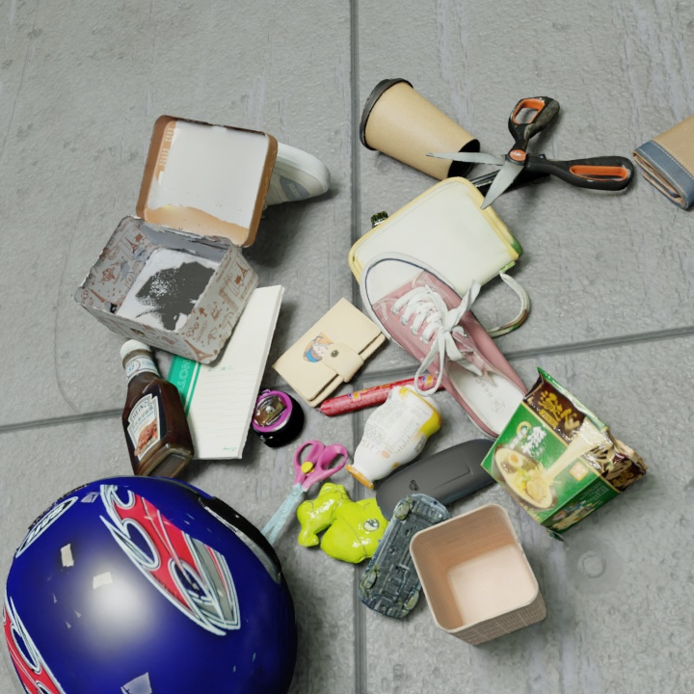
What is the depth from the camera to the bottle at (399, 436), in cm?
89.4
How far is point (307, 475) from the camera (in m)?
0.898
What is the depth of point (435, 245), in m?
0.935
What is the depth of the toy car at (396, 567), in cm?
83.7
